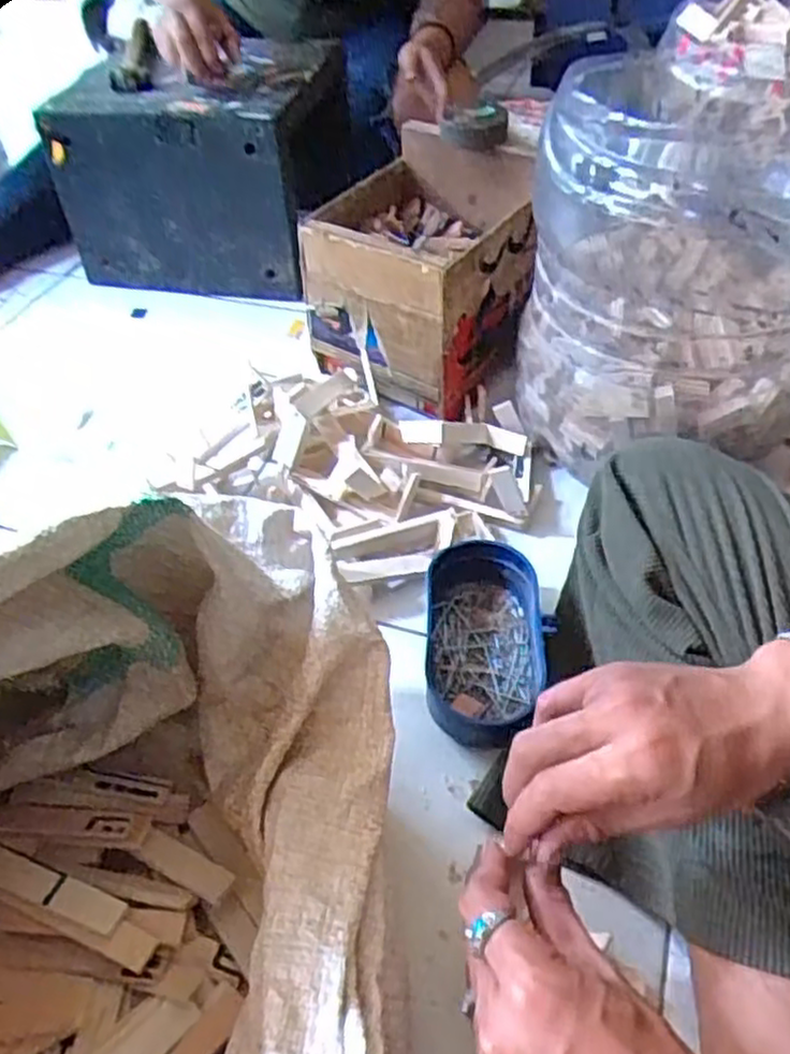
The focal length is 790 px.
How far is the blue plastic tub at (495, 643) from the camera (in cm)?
58.3
